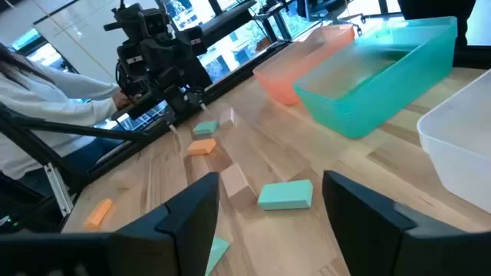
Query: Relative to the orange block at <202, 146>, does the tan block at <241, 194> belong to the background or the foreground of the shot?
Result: The foreground.
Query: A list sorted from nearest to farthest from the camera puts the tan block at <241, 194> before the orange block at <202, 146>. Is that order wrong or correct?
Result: Correct.
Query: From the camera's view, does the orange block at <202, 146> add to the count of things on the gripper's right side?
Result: No.
